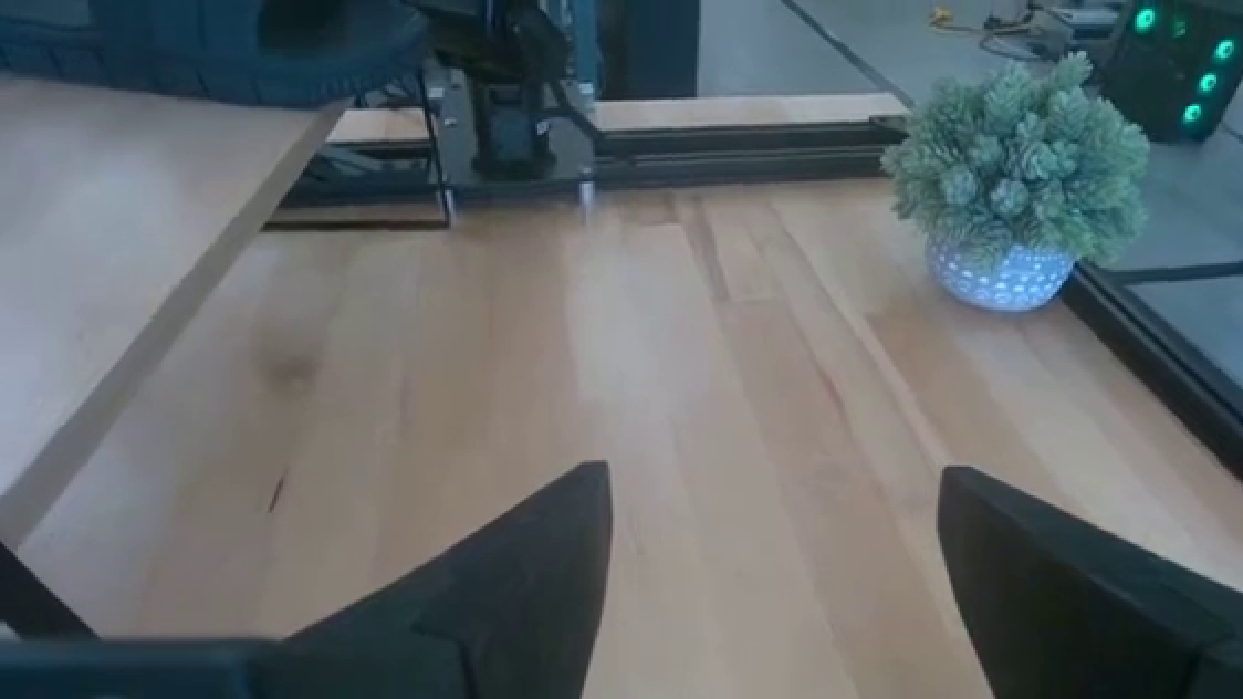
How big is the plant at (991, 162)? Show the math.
True span ≈ 14.6 cm
Edge pixels: (886, 167), (1146, 156)
Span in the image = √((1146 - 886)² + (167 - 156)²) = 260 px
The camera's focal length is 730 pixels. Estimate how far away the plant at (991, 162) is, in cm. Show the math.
Depth = focal length · true span / span in the image = 730 · 14.6 / 260 = 41.0 cm
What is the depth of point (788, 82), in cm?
294.5
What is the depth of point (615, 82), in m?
2.142
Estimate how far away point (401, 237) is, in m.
0.522
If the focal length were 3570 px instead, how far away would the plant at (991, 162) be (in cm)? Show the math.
Depth = focal length · true span / span in the image = 3570 · 14.6 / 260 = 200.5 cm
